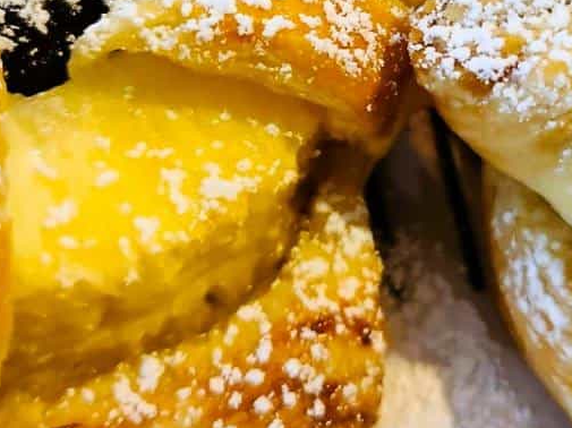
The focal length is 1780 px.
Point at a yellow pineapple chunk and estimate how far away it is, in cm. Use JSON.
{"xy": [142, 206], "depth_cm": 15.6}
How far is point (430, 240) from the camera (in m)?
0.196
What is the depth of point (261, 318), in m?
0.168
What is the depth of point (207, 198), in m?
0.158
